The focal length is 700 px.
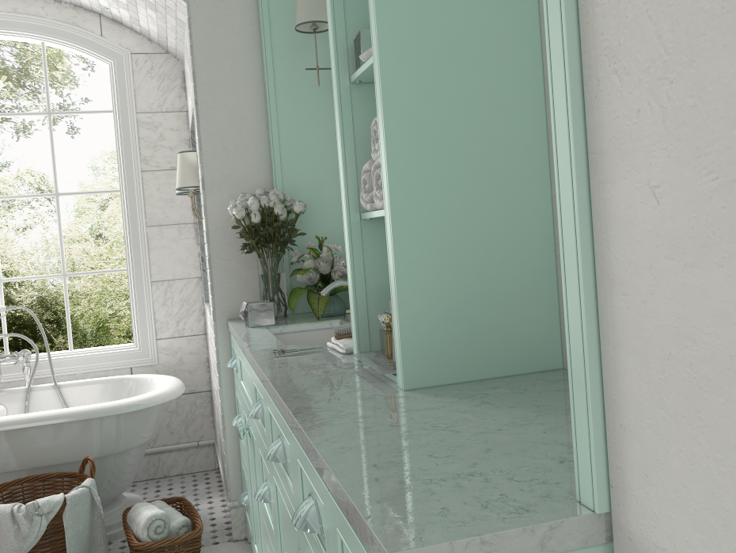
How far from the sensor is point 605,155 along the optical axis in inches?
34.7

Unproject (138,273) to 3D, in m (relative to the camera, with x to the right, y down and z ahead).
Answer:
(-1.51, -0.02, 4.61)

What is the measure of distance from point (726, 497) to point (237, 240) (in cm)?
305

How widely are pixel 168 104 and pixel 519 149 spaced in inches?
134

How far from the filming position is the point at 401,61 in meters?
1.69

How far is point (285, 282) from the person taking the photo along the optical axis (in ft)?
11.2

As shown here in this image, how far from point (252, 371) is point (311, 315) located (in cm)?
97

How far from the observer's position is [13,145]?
8.98 m

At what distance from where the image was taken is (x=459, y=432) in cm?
136

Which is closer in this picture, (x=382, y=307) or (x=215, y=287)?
(x=382, y=307)

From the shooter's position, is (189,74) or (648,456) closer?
(648,456)

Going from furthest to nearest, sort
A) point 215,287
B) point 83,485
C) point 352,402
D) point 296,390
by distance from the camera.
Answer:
point 215,287 → point 83,485 → point 296,390 → point 352,402

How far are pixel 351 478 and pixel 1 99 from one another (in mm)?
9443

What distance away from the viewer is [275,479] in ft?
6.92

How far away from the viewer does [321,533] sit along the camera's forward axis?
1.40 metres

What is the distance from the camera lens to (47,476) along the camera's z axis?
3.42 metres

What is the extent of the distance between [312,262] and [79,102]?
23.4ft

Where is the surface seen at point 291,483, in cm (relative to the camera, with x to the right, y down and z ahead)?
(-19, 52, 177)

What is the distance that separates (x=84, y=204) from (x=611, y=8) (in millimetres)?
9352

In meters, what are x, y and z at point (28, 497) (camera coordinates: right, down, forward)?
(-1.64, 1.06, 3.39)

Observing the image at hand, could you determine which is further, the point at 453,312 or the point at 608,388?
the point at 453,312

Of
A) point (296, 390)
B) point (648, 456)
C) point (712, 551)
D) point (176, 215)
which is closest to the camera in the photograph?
point (712, 551)

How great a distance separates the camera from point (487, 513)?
972 millimetres
